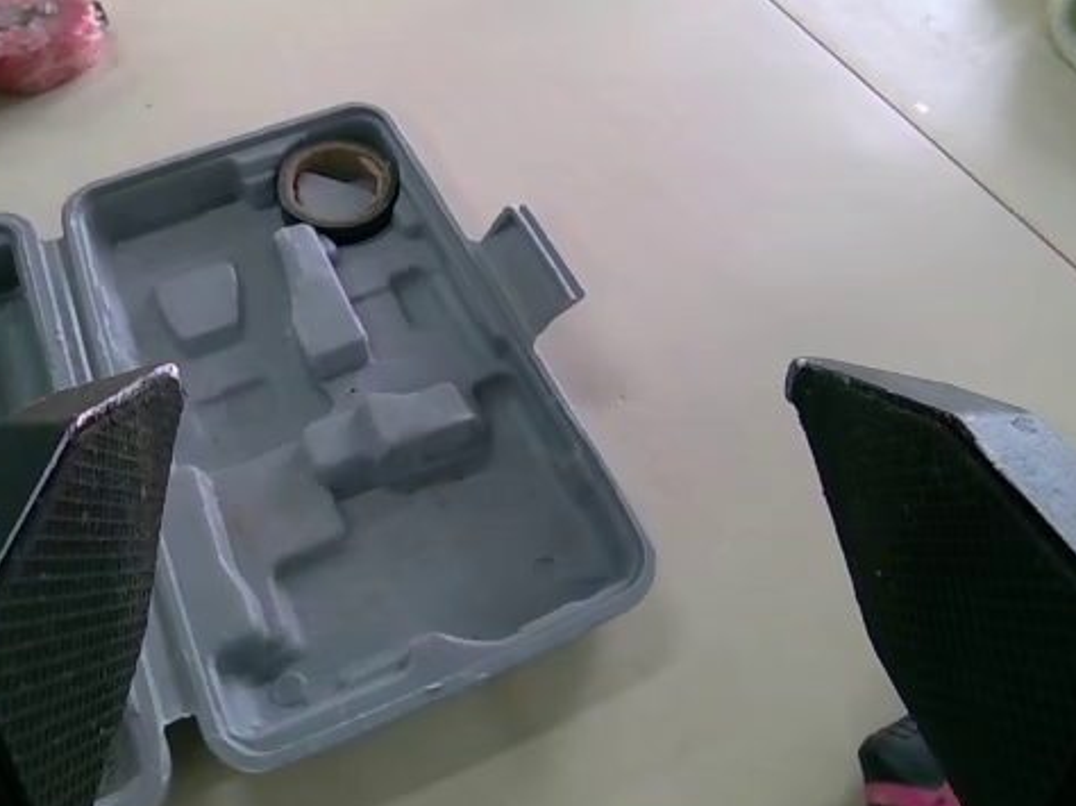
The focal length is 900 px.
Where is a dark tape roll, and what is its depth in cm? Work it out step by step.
Position in the image: (334, 185)
Edge pixels: (278, 191), (398, 191)
Apparent size = 398 − 278 = 120 px
True size ≈ 4.1 cm
Depth = focal length × true size / apparent size = 900 × 4.1 / 120 = 30.7 cm
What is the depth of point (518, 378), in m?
0.266
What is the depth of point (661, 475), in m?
0.256
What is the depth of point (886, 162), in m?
0.331
